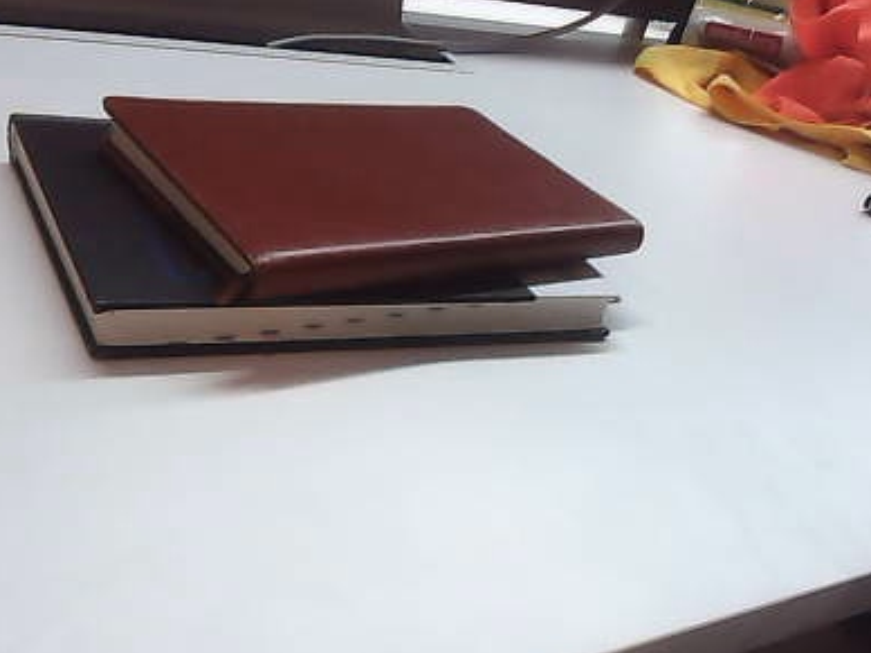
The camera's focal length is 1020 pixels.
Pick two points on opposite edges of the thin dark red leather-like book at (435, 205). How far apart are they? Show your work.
Physical span ≈ 22.7 cm
Edge pixels: (153, 197), (624, 211)
Apparent span = √((624 - 153)² + (211 - 197)²) = 471 px
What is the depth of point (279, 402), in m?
0.381
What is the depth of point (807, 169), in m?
0.812
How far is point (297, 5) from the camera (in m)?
0.818
